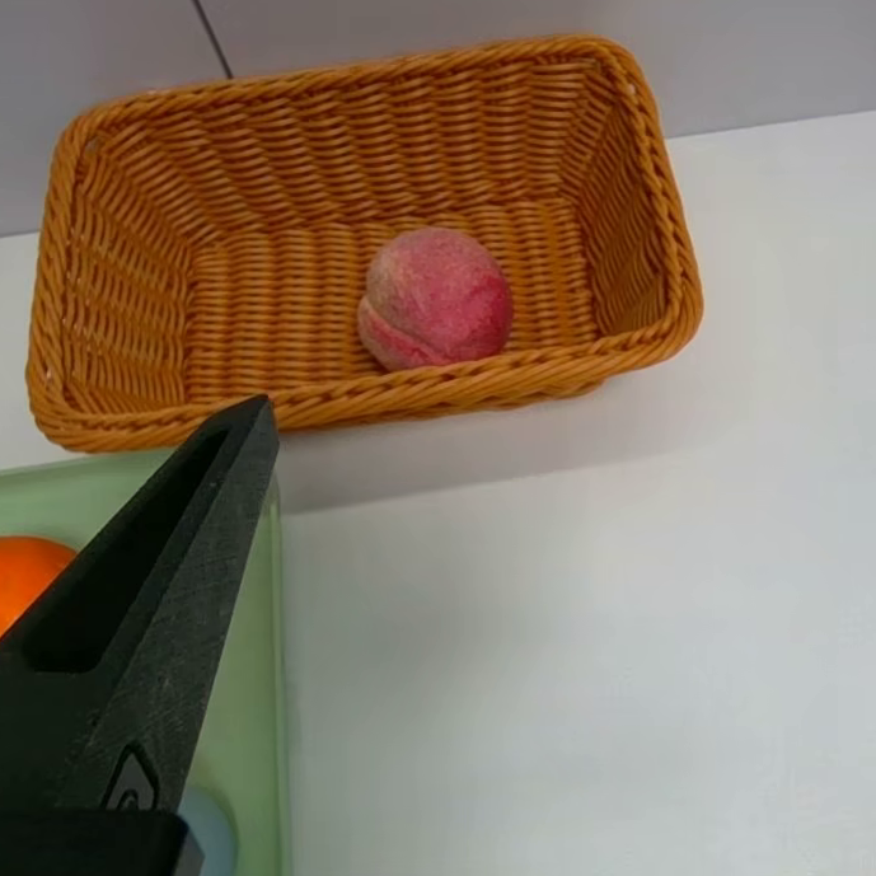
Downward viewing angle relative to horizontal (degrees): 63
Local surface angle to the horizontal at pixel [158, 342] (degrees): 65
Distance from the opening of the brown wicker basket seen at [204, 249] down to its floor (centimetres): 7.9
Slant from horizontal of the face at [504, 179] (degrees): 69
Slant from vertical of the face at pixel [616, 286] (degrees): 18
